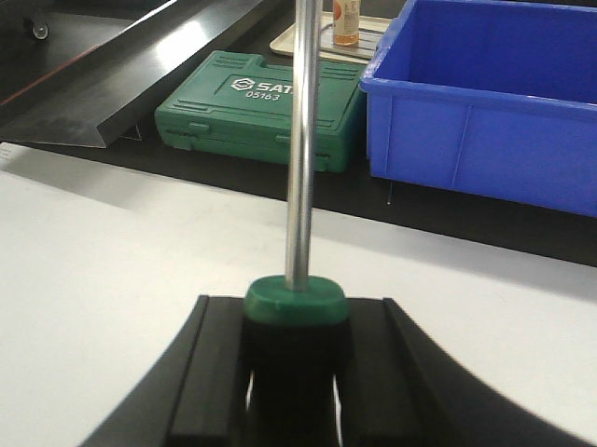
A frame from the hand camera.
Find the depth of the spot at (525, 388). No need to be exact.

51 cm

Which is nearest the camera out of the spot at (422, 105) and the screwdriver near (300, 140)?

the screwdriver near (300, 140)

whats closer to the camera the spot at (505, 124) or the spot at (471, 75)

the spot at (505, 124)

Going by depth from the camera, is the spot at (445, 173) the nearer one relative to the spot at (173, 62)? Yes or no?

yes

